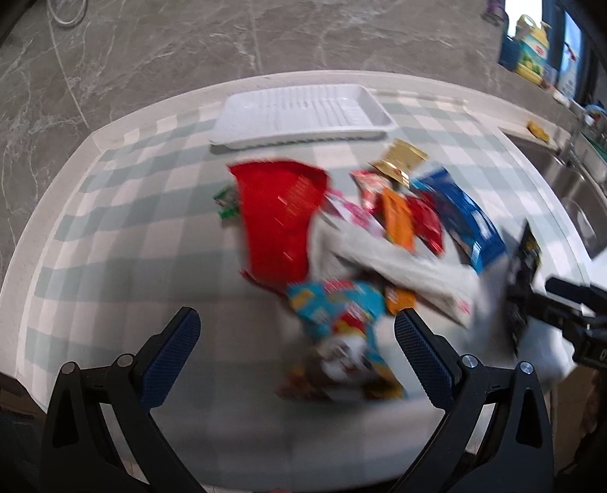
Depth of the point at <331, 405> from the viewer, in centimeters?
15.3 cm
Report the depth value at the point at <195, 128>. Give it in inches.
15.6 in
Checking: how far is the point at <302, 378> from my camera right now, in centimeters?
12.6 cm
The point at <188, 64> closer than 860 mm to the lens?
yes
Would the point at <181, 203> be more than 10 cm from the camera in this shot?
yes
